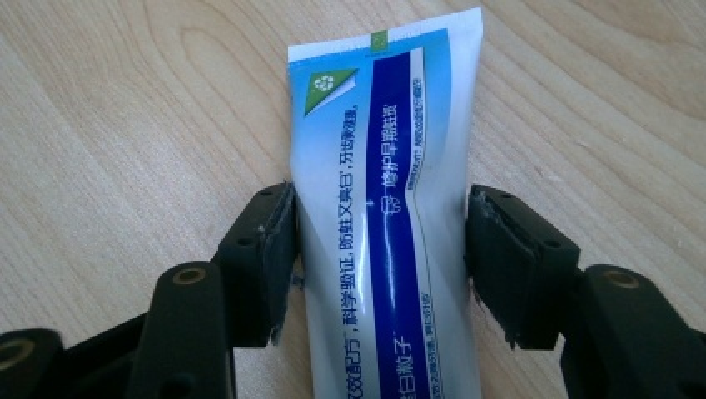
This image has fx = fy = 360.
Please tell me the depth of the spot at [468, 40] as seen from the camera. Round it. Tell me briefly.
10 cm, roughly.
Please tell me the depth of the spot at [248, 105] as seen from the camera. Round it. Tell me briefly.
11 cm, roughly.
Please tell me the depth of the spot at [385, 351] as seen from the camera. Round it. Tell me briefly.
8 cm, roughly.
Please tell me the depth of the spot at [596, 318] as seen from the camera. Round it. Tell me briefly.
6 cm, roughly.
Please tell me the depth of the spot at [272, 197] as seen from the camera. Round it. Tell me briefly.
8 cm, roughly.
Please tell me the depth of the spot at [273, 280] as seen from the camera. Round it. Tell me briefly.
7 cm, roughly.
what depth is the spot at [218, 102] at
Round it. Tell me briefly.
It's about 11 cm away.
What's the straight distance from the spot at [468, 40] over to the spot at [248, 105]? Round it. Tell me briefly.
approx 7 cm
